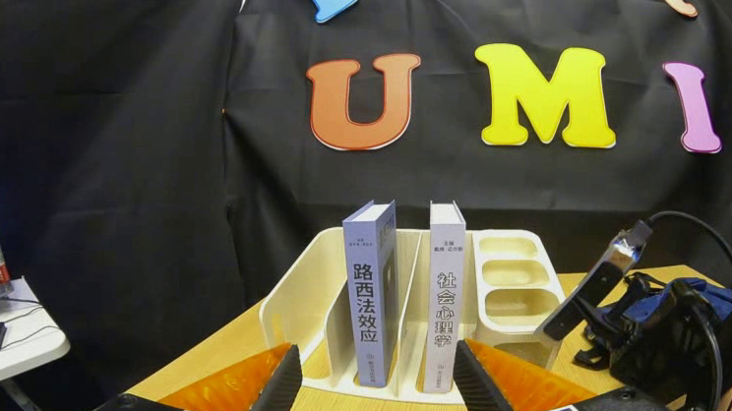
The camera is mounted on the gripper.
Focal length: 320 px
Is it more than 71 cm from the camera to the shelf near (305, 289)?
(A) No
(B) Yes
(A)
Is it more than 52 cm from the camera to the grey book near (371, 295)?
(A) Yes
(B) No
(B)
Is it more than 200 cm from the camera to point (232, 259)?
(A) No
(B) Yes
(A)
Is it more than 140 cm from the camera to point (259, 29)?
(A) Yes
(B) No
(B)
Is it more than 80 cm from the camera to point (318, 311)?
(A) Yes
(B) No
(B)
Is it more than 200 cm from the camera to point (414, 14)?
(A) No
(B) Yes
(A)
